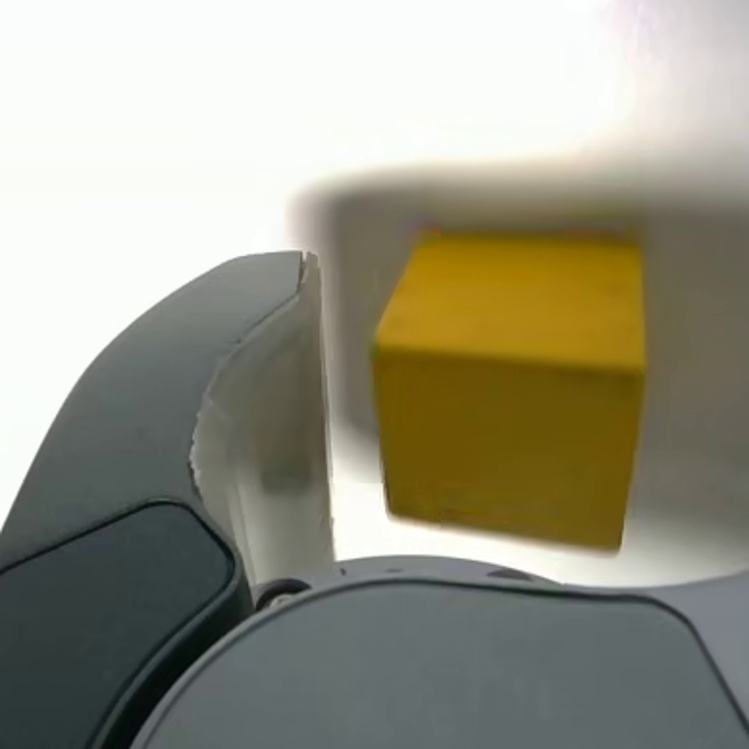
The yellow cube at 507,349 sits 11.7 centimetres from the camera.
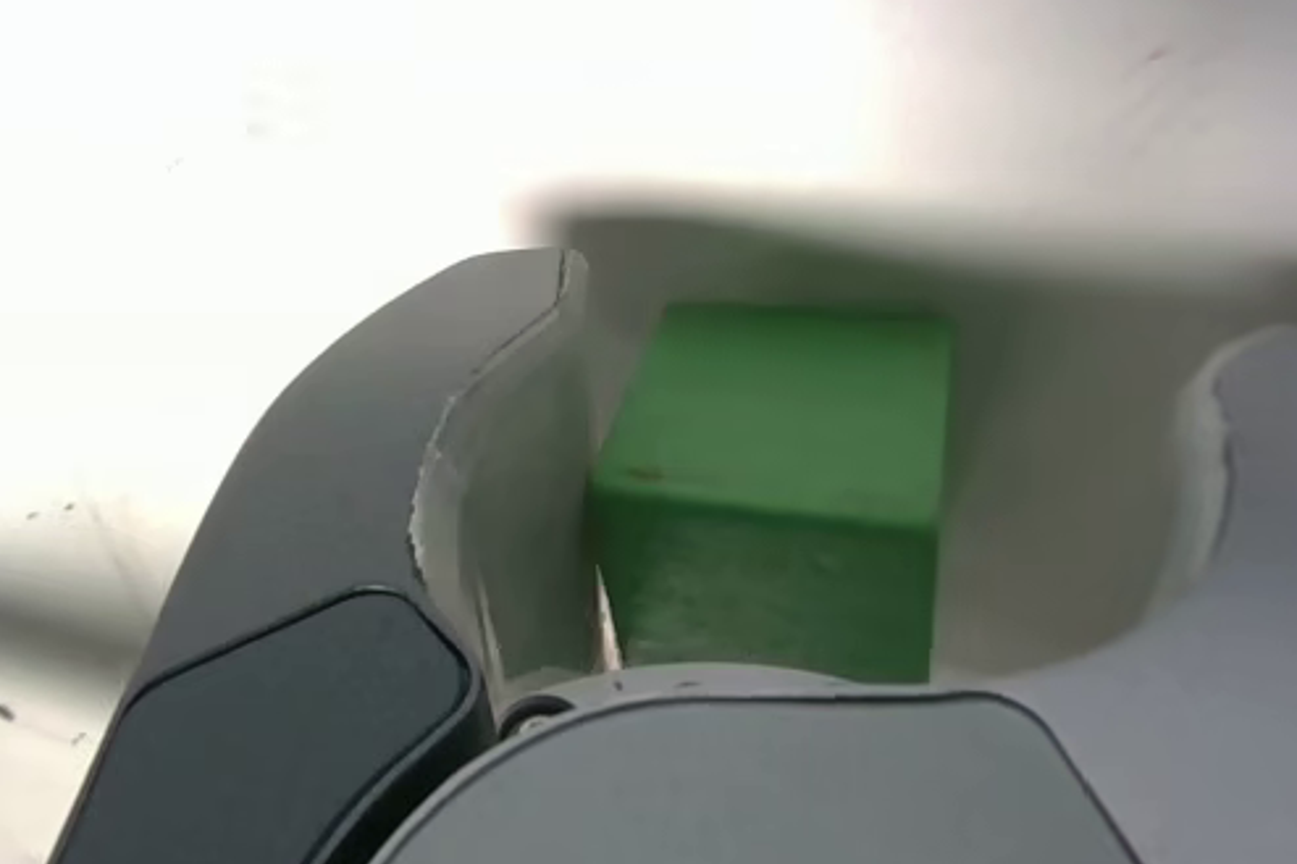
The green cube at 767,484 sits 11.3 centimetres from the camera.
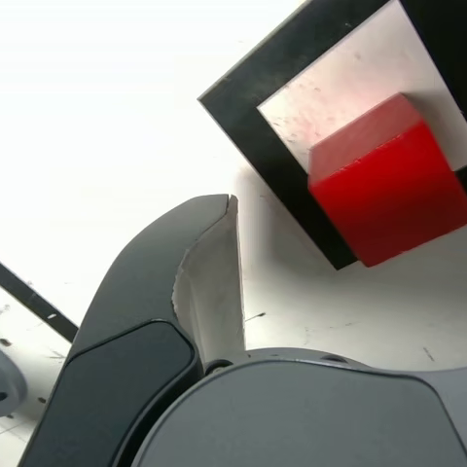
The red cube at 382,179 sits 12.1 centimetres from the camera.
